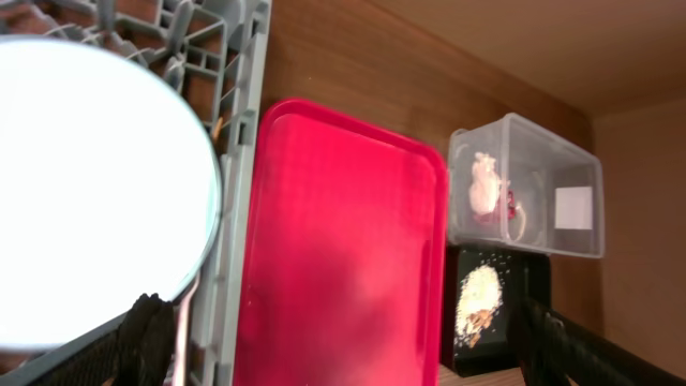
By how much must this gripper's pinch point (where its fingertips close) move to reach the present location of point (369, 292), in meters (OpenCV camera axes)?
(0.033, 0.090, 0.343)

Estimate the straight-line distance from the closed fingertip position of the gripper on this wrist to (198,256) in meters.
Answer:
0.184

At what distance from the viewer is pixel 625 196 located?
0.807 m

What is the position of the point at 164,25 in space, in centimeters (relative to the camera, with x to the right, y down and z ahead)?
(-16.8, -15.9, 32.4)

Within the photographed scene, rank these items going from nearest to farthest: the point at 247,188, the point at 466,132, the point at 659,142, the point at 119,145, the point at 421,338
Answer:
the point at 119,145
the point at 247,188
the point at 421,338
the point at 466,132
the point at 659,142

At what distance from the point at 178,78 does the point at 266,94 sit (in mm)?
94

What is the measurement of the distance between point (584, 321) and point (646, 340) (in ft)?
0.429

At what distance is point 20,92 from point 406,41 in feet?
1.518

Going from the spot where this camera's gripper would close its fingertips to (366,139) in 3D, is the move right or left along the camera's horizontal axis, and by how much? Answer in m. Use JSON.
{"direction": "right", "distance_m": 0.030}

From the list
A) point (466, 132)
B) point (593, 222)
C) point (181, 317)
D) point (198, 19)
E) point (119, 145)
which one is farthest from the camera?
point (593, 222)

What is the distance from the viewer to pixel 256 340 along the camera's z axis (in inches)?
13.94

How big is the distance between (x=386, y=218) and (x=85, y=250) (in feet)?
1.097

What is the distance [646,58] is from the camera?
2.005ft

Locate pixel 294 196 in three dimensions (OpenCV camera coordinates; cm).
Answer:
(-5.6, 0.3, 39.1)

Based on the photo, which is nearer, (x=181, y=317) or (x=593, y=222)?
(x=181, y=317)

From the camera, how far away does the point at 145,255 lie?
0.736 ft

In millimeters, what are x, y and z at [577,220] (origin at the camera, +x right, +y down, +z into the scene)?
(434, 49, 640)

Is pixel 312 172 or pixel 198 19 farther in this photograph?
pixel 312 172

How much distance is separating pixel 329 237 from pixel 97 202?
0.247 m

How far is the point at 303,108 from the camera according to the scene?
0.399 metres

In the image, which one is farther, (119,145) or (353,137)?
(353,137)

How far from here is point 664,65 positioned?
24.89 inches

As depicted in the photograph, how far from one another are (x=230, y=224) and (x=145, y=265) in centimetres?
6.2

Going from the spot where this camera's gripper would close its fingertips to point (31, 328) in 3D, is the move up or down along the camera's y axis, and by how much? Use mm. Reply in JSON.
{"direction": "down", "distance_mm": 40}

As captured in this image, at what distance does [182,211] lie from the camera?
0.794 ft

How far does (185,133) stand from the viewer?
24.4 cm

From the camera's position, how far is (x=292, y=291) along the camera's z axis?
0.380 metres
